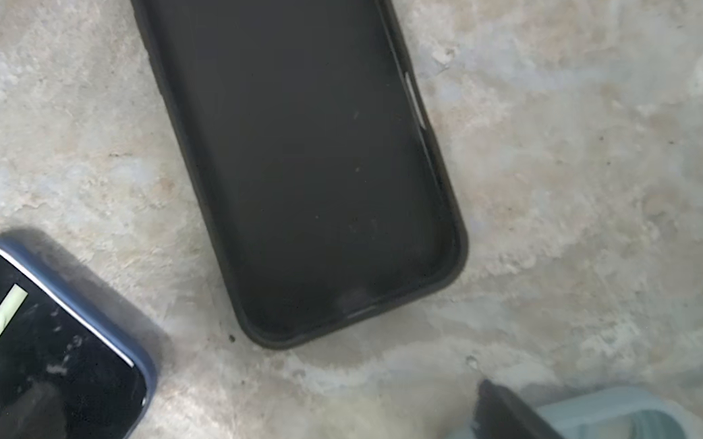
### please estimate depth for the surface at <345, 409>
Approximately 15.5 centimeters

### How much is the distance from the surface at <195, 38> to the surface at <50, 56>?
Approximately 4.6 centimeters

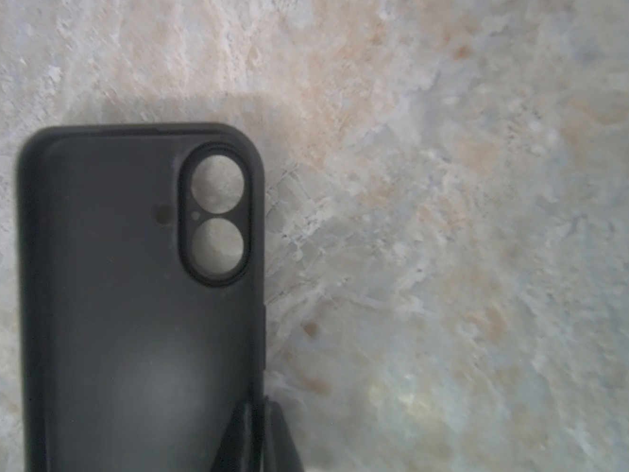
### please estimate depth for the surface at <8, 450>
Approximately 9.4 centimeters

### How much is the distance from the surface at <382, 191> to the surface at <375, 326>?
Approximately 4.0 centimeters

